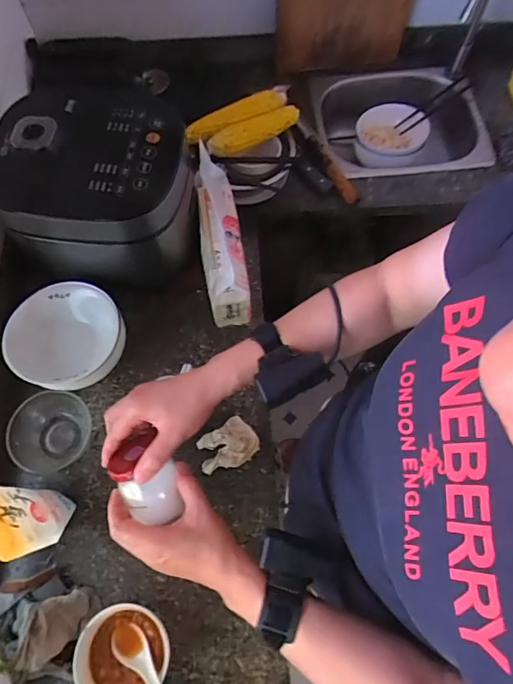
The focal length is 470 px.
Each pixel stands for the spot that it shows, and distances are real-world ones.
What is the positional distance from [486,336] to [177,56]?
102.9cm

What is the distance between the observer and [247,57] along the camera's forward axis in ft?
3.563

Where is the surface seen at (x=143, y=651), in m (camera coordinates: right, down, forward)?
(-0.145, 0.396, 0.601)

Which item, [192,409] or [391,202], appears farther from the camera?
[391,202]

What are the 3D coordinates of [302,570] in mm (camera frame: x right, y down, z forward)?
(43, 211, 434)

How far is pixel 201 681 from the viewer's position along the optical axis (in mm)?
615

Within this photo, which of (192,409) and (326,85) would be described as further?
(326,85)

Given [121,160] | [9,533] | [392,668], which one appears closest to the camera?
[392,668]

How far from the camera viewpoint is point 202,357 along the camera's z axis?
2.664 ft

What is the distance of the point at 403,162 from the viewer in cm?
101.3

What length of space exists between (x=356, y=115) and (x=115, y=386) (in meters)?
0.822

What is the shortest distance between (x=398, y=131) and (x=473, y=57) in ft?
0.760

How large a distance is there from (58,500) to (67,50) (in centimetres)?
88.1

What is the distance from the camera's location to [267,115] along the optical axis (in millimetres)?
891

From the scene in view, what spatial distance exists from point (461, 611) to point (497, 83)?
118.1cm

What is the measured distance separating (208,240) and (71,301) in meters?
0.245

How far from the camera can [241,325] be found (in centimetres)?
82.8

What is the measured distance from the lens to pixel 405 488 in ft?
1.032

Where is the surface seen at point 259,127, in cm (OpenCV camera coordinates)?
(0.5, -40.6, 88.6)

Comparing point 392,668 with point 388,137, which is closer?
point 392,668

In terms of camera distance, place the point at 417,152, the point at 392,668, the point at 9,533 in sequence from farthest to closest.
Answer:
1. the point at 417,152
2. the point at 9,533
3. the point at 392,668

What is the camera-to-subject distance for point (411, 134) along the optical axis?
3.531 feet

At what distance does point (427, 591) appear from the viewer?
0.938 ft
